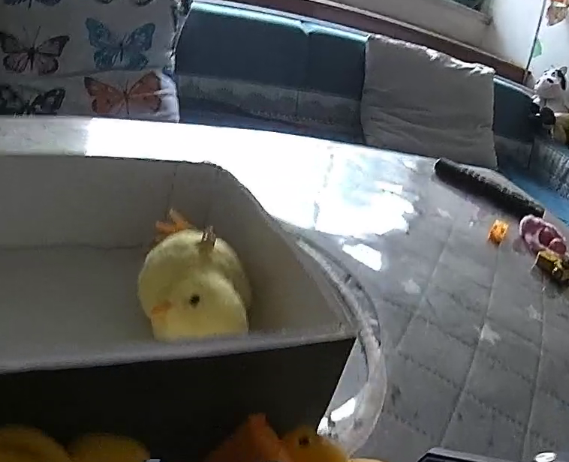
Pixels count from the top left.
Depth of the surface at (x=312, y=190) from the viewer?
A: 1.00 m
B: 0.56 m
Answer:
B
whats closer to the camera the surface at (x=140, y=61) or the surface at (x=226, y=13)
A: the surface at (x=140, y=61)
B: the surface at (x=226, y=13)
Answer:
A
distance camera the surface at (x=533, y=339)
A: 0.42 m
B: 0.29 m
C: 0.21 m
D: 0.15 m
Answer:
A
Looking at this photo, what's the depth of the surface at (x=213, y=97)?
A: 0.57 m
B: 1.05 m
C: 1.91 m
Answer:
C
